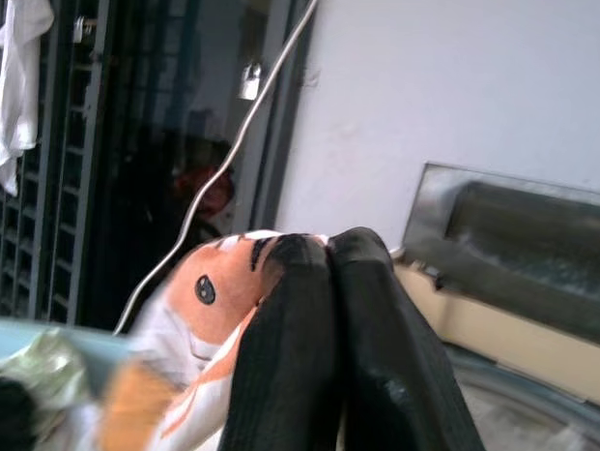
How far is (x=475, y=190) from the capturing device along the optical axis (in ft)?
1.809

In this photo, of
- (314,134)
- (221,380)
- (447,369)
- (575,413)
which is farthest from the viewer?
(314,134)

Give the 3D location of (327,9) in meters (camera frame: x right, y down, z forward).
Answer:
(0.058, -0.465, 0.835)

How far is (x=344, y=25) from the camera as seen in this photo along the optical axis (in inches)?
32.06

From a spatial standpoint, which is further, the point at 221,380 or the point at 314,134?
the point at 314,134

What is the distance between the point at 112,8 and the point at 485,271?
1280 mm

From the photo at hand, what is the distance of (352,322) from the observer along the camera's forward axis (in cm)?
6.5

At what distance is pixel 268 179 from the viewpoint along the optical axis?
907 millimetres

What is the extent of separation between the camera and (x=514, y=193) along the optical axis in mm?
527

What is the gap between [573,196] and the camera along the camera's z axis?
1.608 ft

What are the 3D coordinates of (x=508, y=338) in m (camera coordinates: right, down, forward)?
(0.274, 0.148, 0.516)

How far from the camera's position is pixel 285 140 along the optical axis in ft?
2.930

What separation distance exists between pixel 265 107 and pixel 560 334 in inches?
28.52

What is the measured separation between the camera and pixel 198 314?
11.5 cm

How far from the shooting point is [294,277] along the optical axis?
7.1 cm

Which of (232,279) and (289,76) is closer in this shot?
(232,279)

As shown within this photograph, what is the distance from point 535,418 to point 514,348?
3.35 inches

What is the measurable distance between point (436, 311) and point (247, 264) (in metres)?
0.512

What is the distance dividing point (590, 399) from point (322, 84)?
697 mm

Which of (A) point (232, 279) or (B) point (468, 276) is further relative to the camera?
(B) point (468, 276)

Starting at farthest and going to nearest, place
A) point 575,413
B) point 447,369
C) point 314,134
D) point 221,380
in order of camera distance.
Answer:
point 314,134
point 575,413
point 221,380
point 447,369

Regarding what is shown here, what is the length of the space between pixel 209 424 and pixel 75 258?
4.687 ft

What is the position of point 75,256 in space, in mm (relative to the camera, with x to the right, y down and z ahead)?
(-758, 106, 1315)
